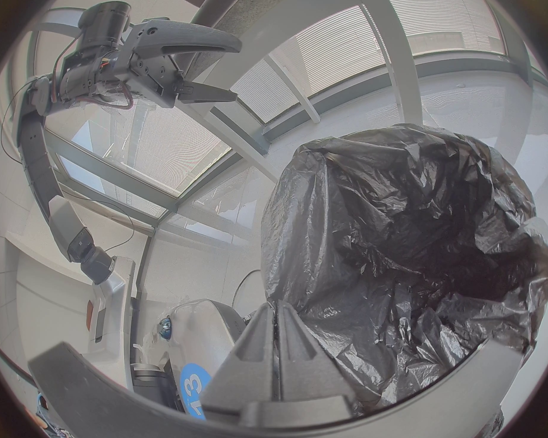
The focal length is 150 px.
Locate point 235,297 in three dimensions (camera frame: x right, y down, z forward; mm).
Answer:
(-135, 278, 497)

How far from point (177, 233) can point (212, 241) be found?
0.81 metres

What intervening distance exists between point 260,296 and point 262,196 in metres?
0.38

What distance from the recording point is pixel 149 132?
2.630 ft

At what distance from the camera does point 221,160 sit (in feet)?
3.27

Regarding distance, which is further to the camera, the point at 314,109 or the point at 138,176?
the point at 138,176

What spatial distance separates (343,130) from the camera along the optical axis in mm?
474

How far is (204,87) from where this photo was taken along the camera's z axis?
0.474ft

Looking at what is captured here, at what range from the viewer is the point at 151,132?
2.653 feet

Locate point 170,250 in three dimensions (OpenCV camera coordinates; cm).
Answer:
(-100.7, 30.1, 130.7)

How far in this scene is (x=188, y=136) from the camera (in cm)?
86.3

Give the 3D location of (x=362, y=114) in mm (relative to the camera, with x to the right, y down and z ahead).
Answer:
(318, -376, 441)

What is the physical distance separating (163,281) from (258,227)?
1278 mm

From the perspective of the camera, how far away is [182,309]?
0.805ft

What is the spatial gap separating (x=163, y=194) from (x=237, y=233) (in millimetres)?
1422

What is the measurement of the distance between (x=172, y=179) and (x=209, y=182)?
1.591 feet

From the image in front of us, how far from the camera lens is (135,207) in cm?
208.9

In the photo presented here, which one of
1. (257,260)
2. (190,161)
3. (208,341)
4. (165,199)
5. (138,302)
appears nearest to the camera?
(208,341)

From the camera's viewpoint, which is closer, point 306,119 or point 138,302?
point 306,119

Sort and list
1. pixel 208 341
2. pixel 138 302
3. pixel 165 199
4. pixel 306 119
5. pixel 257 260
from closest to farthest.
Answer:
1. pixel 208 341
2. pixel 257 260
3. pixel 306 119
4. pixel 165 199
5. pixel 138 302

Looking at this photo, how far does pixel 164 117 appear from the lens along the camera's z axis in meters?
0.71

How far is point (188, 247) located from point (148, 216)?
2059 millimetres

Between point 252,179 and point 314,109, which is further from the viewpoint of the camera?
point 252,179
